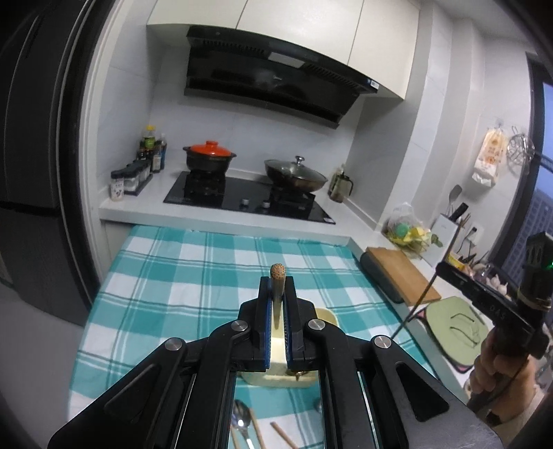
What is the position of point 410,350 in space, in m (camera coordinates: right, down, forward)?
(0.395, 0.353, 0.453)

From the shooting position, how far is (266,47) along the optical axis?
0.620 m

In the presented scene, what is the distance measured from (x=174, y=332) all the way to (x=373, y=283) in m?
0.677

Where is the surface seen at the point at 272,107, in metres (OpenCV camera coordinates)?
(-0.014, -0.670, 1.046)

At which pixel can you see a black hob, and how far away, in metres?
(242,200), 0.863 metres

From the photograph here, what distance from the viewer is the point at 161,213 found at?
665mm

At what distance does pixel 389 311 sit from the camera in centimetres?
59.9

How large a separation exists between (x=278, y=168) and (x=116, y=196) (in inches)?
27.03

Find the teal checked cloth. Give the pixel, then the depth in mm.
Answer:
(194, 276), 539 mm

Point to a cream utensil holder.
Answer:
(327,315)

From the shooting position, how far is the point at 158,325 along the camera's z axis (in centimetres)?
37.5

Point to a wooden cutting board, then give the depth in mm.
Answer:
(401, 273), 674 mm

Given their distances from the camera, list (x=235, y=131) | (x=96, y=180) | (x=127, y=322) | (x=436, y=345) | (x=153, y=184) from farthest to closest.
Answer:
1. (x=235, y=131)
2. (x=153, y=184)
3. (x=96, y=180)
4. (x=436, y=345)
5. (x=127, y=322)

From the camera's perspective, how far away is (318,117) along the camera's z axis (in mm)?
1072

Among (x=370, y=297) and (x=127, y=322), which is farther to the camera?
(x=370, y=297)

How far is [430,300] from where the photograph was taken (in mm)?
560

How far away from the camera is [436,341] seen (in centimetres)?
40.2

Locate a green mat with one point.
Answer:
[456, 328]

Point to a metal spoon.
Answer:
[240,420]

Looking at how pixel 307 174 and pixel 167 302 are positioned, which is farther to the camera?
pixel 307 174

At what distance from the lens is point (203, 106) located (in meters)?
0.981

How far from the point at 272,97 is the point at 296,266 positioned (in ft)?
2.765

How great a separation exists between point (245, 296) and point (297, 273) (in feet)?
0.687
